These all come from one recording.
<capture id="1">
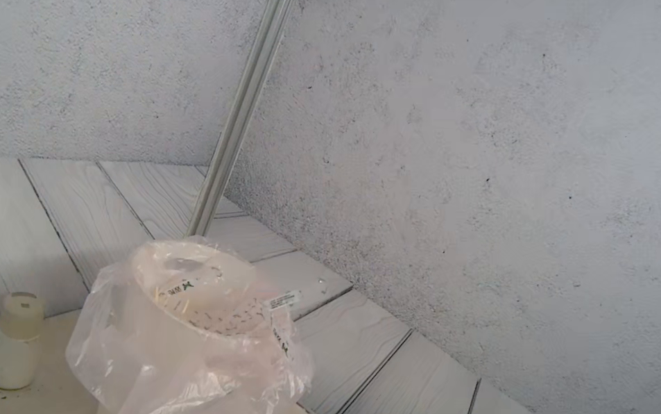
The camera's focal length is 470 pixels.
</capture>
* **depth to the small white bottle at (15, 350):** 51.9 cm.
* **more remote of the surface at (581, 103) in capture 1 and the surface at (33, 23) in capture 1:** The surface at (581, 103) in capture 1.
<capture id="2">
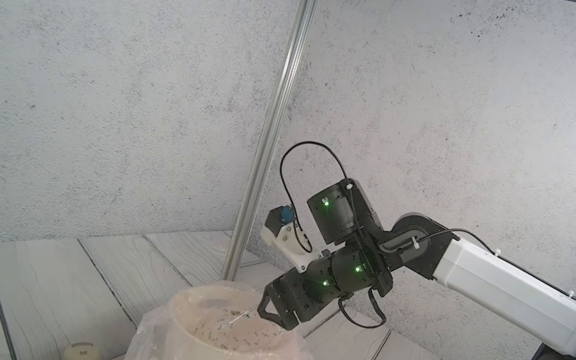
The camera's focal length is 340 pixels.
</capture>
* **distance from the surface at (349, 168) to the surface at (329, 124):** 11.5 cm.
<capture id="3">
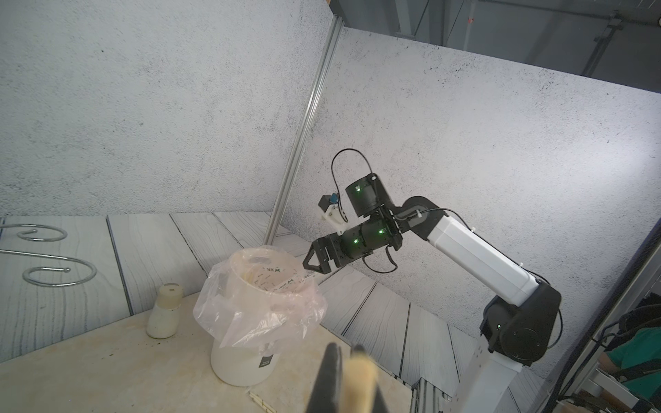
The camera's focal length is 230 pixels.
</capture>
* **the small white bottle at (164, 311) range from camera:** 52.6 cm.
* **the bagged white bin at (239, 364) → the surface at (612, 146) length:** 98.5 cm.
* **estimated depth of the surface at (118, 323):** 52.9 cm.
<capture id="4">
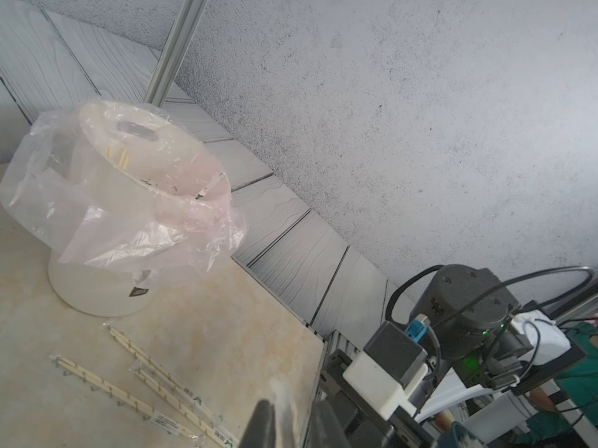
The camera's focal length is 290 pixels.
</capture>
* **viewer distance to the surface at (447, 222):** 66.0 cm.
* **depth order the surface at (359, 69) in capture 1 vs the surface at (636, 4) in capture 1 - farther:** The surface at (359, 69) in capture 1.
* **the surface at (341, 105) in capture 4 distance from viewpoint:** 65.3 cm.
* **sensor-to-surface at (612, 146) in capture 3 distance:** 55.3 cm.
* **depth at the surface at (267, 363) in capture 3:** 52.8 cm.
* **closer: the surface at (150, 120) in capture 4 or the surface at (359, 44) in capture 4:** The surface at (150, 120) in capture 4.
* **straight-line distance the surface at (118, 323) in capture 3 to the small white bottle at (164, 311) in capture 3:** 10.9 cm.
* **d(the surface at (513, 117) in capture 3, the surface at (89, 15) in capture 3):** 89.3 cm.
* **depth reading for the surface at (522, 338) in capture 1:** 73.4 cm.
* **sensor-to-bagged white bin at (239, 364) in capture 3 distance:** 49.3 cm.
